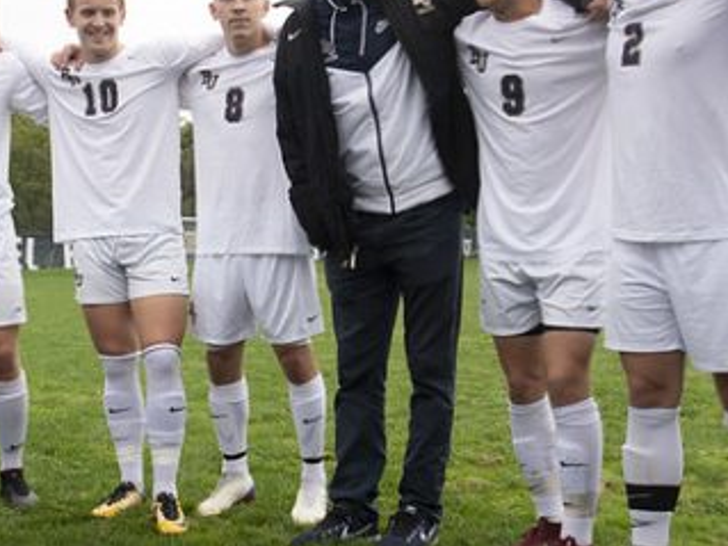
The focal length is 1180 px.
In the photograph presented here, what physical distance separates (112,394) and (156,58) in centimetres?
193

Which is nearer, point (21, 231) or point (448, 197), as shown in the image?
point (448, 197)

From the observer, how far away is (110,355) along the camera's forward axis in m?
6.60

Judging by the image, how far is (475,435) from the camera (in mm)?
9187

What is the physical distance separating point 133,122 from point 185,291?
0.99m

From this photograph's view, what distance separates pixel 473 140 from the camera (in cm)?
575

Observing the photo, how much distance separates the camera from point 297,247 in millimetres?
6266

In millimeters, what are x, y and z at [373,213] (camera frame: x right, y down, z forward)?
(39, -296, 5882)

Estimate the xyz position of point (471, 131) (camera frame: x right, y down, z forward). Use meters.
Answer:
(0.51, -0.68, 5.74)

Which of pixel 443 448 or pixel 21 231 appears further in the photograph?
pixel 21 231

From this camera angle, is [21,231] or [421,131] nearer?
[421,131]

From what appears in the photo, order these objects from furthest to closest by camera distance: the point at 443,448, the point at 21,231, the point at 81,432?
the point at 21,231 > the point at 81,432 > the point at 443,448

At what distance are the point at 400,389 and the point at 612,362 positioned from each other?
347cm

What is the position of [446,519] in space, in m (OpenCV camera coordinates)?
(0.43, 1.33, 6.42)

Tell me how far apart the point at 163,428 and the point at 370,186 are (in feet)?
5.86

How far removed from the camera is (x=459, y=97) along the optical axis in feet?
18.6

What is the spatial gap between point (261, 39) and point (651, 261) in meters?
2.60

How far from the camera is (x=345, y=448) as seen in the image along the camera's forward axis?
6019 mm

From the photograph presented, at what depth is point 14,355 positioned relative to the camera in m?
6.85

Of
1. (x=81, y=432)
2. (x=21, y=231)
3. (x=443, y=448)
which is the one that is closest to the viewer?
(x=443, y=448)

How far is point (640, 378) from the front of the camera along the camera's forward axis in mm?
4919

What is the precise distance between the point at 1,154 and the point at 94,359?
7.67 metres

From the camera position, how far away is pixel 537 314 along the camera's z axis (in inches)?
217
